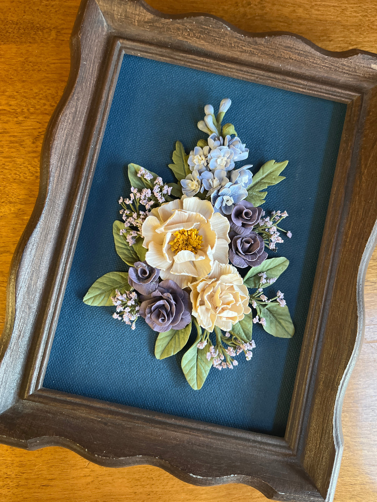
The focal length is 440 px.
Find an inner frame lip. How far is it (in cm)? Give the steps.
Position in the image: (83, 190)
Edge pixels: (83, 404), (215, 61)
Apparent size = sqrt((215 - 83)^2 + (404 - 61)^2) = 368 px
Actual size ≈ 18.5 cm
Depth = focal length * actual size / apparent size = 440 * 18.5 / 368 = 22.1 cm
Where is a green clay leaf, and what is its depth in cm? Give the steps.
Position in the image: (196, 365)
Edge pixels: (195, 390), (198, 330)
Apparent size = sqrt((198 - 195)^2 + (390 - 330)^2) = 60 px
Actual size ≈ 3.0 cm
Depth = focal length * actual size / apparent size = 440 * 3.0 / 60 = 22.0 cm
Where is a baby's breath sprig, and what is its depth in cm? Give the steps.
Position in the image: (141, 200)
Edge pixels: (125, 237), (157, 176)
Apparent size = sqrt((157 - 125)^2 + (237 - 176)^2) = 69 px
Actual size ≈ 3.5 cm
Depth = focal length * actual size / apparent size = 440 * 3.5 / 69 = 22.3 cm
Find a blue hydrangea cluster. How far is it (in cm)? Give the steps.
Position in the image: (219, 163)
Edge pixels: (220, 212), (221, 101)
Apparent size = sqrt((221 - 220)^2 + (212 - 101)^2) = 111 px
Actual size ≈ 5.6 cm
Depth = focal length * actual size / apparent size = 440 * 5.6 / 111 = 22.2 cm
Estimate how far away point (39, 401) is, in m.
0.212
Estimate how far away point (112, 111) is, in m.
0.227
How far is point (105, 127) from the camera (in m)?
0.226
